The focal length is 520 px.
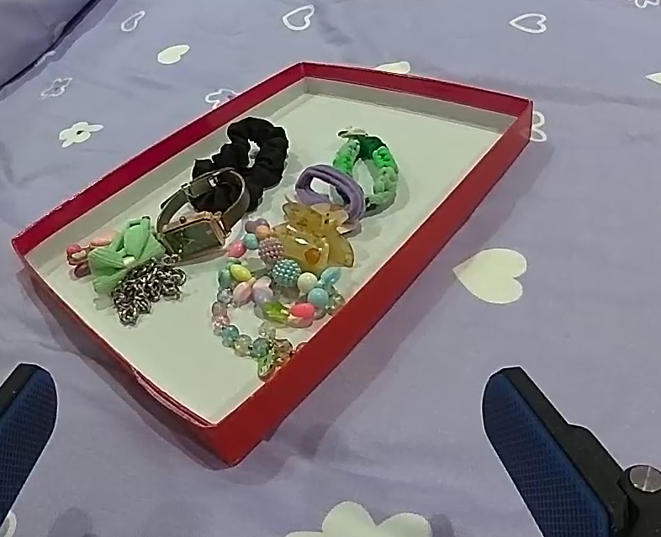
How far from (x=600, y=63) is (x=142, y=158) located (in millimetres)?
371

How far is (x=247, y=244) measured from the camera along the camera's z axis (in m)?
0.259

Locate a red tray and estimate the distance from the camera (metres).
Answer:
[367, 297], 0.216 metres

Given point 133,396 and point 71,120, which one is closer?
point 133,396

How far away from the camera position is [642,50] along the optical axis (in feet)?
1.195

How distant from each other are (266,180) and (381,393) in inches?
6.94

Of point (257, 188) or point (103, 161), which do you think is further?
point (103, 161)

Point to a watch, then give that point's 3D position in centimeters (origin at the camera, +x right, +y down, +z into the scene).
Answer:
(195, 235), at (-7.4, -1.8, 27.9)

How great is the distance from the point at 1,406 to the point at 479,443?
15.5 cm

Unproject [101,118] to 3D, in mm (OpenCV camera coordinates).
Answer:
(-214, -140, 438)

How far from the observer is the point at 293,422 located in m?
0.196

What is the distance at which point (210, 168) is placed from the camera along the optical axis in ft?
1.065

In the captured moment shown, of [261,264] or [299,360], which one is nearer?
[299,360]

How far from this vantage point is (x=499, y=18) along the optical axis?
430 millimetres

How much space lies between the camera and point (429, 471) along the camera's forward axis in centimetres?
17.1

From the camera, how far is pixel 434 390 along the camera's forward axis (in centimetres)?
19.9

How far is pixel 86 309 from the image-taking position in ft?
0.862

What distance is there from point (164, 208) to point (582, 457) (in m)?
0.279

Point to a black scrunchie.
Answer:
[255,146]

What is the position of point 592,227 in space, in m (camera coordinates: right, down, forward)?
(0.144, -0.019, 0.257)
